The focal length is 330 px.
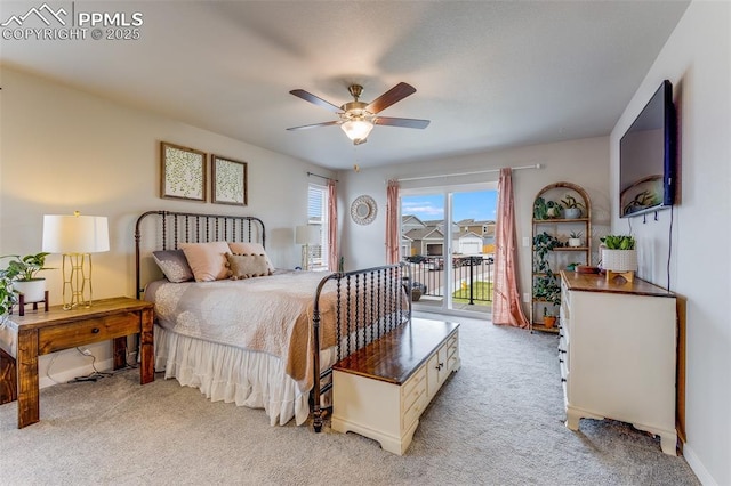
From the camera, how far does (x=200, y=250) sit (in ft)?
10.9

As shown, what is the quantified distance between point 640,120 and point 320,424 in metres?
3.11

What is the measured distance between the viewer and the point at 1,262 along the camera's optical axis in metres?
2.49

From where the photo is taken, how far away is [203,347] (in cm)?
271

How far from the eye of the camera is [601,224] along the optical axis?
164 inches

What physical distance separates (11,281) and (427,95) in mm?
3554

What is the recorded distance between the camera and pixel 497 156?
477cm

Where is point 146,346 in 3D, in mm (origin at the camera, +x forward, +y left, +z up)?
(2771, 1862, -880)

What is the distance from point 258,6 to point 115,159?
2.30 metres

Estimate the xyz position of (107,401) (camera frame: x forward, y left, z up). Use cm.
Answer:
(246, 195, -120)

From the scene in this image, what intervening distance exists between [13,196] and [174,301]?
4.63ft

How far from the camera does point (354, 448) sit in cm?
192

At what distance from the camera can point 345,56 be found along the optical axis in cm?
227

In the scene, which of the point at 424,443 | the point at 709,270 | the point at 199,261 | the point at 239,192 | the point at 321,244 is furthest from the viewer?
the point at 321,244

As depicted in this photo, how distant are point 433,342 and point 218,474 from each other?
64.3 inches

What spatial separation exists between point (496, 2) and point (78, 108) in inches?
135

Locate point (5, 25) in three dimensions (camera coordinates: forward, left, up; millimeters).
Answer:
(2021, 2238, 1351)

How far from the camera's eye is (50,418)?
223cm

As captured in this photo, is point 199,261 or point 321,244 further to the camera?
point 321,244

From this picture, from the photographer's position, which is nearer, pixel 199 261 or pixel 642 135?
pixel 642 135

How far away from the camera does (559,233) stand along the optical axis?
175 inches

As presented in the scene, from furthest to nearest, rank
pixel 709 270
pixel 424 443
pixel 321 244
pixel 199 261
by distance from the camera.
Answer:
pixel 321 244
pixel 199 261
pixel 424 443
pixel 709 270

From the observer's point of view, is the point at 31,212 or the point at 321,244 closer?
the point at 31,212
